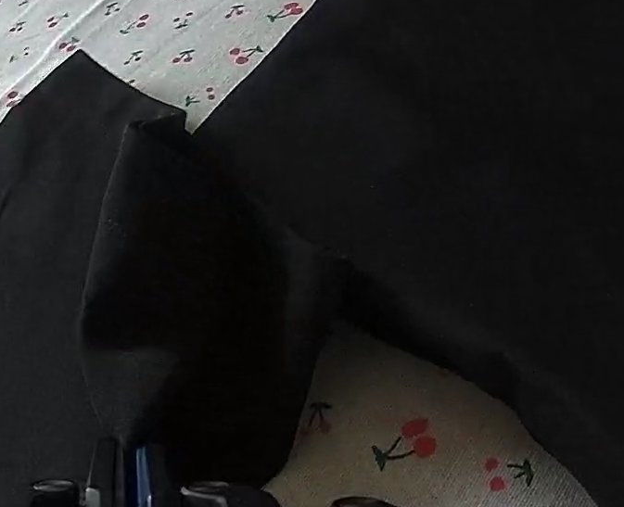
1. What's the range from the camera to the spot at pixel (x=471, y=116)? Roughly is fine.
22 cm
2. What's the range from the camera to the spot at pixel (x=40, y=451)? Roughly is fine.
19 cm
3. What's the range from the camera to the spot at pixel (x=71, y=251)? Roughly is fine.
25 cm
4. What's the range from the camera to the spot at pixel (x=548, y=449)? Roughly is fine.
16 cm
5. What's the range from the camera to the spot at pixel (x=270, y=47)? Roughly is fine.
30 cm
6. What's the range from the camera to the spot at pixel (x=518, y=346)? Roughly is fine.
16 cm
